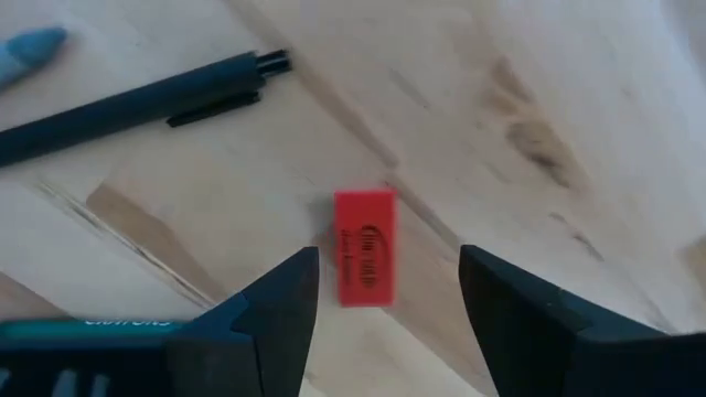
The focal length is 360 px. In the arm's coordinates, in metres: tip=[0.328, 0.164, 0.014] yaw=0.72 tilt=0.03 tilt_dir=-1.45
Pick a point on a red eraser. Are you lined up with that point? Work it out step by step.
Red eraser: pixel (366, 247)
Going straight down, the gripper lands at: (391, 237)
Offset right in the image ≈ -0.009 m
Offset up in the image ≈ -0.004 m
Image right, in the arm's axes = (cos(yaw), sin(yaw)) = (cos(0.72), sin(0.72)) = (0.752, 0.659)
Image up, in the arm's axes = (-sin(yaw), cos(yaw)) = (-0.659, 0.752)
Move = offset right × image right + offset up × image up = -0.009 × (0.752, 0.659) + (-0.004) × (-0.659, 0.752) = (-0.004, -0.009) m
New position = tip + move = (0.328, 0.164) + (-0.004, -0.009) = (0.324, 0.155) m
Length of the move = √((-0.004)² + (-0.009)²) = 0.010 m
Lined up (within 0.02 m)? 0.010 < 0.02, so yes
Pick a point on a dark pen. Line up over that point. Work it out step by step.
Dark pen: pixel (134, 105)
Going straight down, the gripper lands at: (391, 237)
Offset right in the image ≈ -0.079 m
Offset up in the image ≈ 0.044 m
Image right, in the arm's axes = (cos(yaw), sin(yaw)) = (cos(0.72), sin(0.72)) = (0.752, 0.659)
Image up, in the arm's axes = (-sin(yaw), cos(yaw)) = (-0.659, 0.752)
Move = offset right × image right + offset up × image up = -0.079 × (0.752, 0.659) + 0.044 × (-0.659, 0.752) = (-0.088, -0.019) m
New position = tip + move = (0.328, 0.164) + (-0.088, -0.019) = (0.240, 0.145) m
Length of the move = √((-0.088)² + (-0.019)²) = 0.090 m
Lined up before the move (within 0.02 m)? 0.090 ≥ 0.02, so no
